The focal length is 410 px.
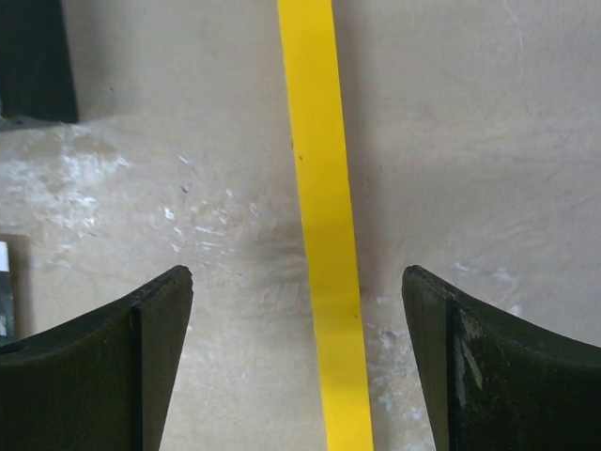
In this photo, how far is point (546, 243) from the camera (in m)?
0.174

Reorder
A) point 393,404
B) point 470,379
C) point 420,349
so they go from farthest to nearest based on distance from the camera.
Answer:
point 393,404
point 420,349
point 470,379

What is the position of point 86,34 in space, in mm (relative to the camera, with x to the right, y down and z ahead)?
(-93, -84, 178)

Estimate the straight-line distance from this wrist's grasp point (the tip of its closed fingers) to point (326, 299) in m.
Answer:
0.027

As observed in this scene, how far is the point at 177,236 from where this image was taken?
0.188 metres

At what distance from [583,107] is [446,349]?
0.125 meters

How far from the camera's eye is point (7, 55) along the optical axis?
145 mm

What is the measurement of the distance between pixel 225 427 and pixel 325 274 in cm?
9.9

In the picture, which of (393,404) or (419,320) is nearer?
(419,320)

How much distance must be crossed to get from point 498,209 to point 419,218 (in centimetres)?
3.3

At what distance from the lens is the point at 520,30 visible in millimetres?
163

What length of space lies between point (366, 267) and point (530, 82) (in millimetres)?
101

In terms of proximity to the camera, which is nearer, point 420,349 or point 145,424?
point 145,424

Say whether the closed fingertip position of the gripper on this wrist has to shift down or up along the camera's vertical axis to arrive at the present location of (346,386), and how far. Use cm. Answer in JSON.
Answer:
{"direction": "down", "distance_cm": 5.1}

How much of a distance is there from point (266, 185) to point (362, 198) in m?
0.042

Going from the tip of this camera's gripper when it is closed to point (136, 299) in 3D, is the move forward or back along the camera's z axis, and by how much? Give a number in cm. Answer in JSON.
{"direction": "back", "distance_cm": 4.2}

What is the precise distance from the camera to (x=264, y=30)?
0.563 feet

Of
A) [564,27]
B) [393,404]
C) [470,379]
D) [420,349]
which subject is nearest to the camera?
[470,379]

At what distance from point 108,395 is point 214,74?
13.6 centimetres

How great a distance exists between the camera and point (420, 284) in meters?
0.129

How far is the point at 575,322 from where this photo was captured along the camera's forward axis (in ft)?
0.582

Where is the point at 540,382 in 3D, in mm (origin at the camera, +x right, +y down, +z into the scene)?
(39, 26, 65)

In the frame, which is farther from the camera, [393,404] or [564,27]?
[393,404]

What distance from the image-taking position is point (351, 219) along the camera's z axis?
0.534ft

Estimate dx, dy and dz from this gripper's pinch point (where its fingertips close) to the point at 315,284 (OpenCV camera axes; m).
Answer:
(0.007, 0.007, 0.019)

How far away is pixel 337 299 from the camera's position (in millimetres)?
169

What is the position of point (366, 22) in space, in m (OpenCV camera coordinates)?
(0.027, -0.083, 0.167)
